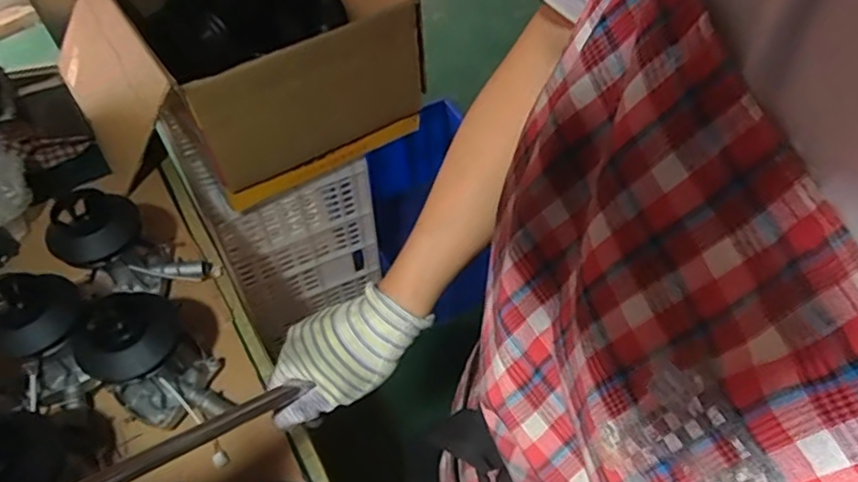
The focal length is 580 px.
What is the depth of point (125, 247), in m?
0.702
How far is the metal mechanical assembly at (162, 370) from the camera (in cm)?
64.5
